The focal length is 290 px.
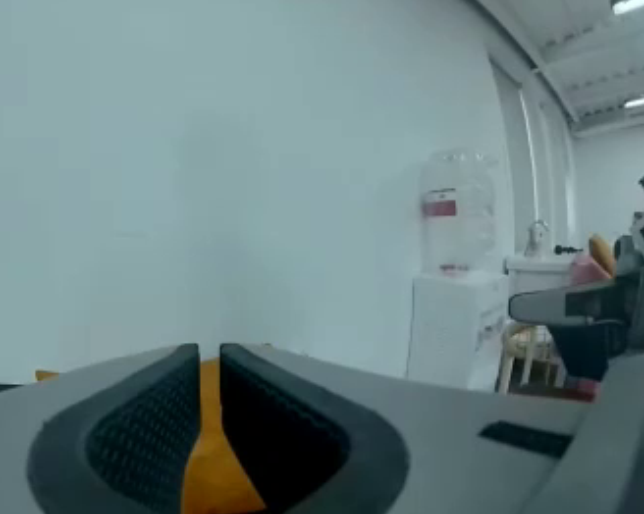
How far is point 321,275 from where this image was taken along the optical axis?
95.6 cm

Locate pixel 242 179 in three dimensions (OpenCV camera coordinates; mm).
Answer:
(-205, -207, 760)

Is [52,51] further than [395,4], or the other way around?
[395,4]

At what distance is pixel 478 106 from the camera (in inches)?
70.54

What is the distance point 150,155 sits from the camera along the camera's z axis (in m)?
0.591

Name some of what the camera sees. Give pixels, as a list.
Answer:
- orange cushion [218,473]

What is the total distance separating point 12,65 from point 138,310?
2.259ft

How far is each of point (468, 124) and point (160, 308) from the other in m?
1.827

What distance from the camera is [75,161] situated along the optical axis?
47.6 centimetres

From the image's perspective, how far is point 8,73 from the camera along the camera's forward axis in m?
0.333

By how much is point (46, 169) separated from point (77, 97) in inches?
7.76

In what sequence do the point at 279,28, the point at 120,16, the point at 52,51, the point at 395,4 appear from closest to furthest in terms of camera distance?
the point at 52,51
the point at 120,16
the point at 279,28
the point at 395,4

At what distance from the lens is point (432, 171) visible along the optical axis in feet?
4.075

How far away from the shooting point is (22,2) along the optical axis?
12.08 inches

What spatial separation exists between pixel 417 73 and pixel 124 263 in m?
1.507

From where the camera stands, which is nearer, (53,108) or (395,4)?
(53,108)

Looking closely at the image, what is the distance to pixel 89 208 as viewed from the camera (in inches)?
20.05

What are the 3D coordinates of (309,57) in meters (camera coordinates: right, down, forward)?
(-0.001, -0.675, 0.904)
